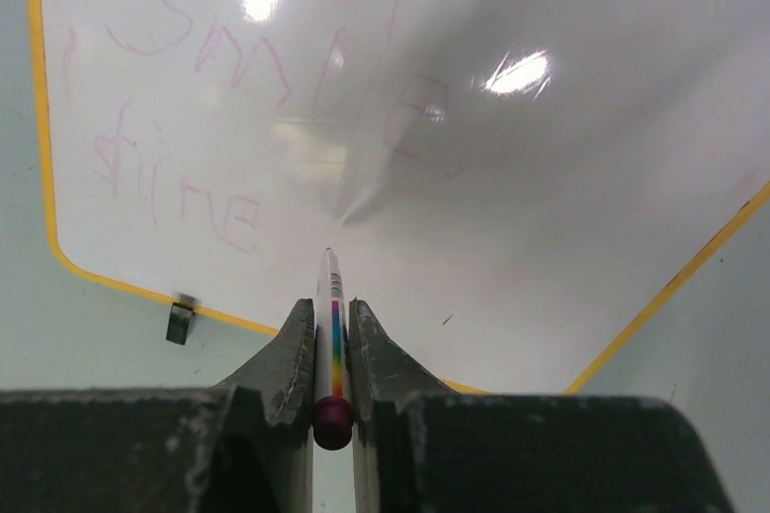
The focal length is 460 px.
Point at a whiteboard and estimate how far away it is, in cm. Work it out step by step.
Pixel: (520, 146)
Endpoints: (47, 195), (754, 195)
Apparent size = 754 - 47 = 707 px
Actual size ≈ 36.1 cm
Distance = focal length × actual size / apparent size = 460 × 36.1 / 707 = 23.5 cm
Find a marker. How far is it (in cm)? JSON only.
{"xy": [334, 417], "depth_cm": 8.8}
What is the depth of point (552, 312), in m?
0.27
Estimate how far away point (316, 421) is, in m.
0.09
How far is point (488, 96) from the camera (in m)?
0.20
